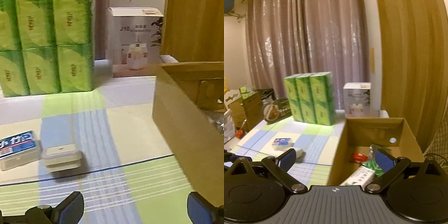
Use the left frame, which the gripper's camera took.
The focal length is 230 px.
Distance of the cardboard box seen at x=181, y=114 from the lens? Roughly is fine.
Roughly 352 millimetres
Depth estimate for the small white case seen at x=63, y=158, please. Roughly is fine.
Roughly 341 millimetres
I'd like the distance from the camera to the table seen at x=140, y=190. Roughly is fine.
Roughly 346 millimetres
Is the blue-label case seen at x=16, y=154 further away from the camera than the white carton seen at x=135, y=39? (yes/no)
No
